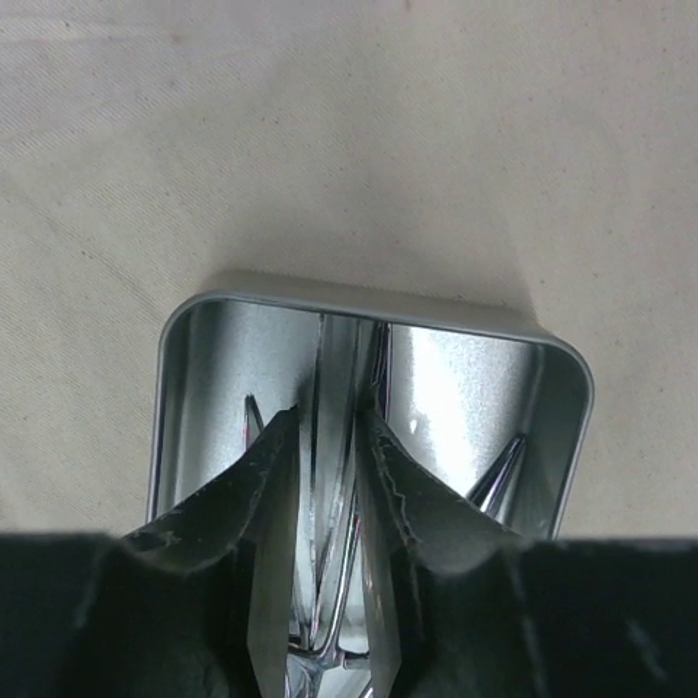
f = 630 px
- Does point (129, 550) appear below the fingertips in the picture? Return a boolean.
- True.
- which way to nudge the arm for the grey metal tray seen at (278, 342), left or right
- Left.
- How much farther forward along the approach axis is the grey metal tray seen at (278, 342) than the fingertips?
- About 0.7 in.
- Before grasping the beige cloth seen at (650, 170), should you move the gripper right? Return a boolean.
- True
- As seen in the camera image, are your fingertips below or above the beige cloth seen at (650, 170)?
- Below.
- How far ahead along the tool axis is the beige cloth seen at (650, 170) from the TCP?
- About 1.5 in.
